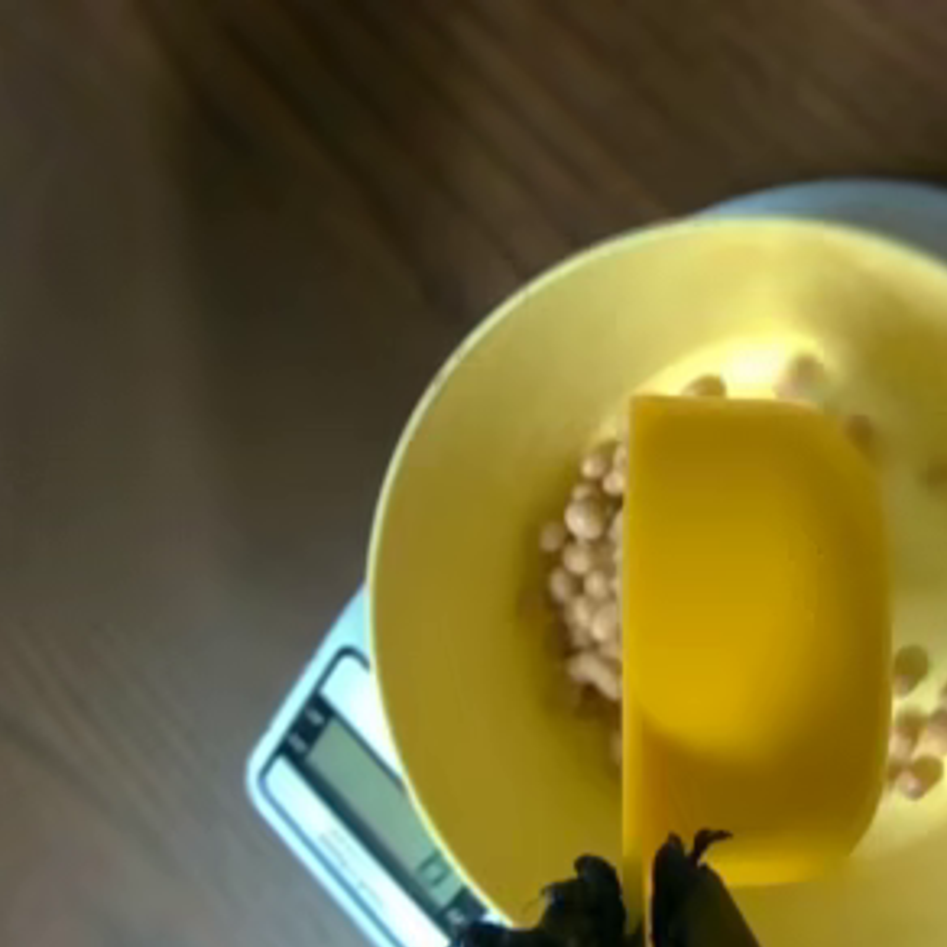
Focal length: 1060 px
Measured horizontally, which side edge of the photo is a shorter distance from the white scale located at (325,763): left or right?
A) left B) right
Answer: A
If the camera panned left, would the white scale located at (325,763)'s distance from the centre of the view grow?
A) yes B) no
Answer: B
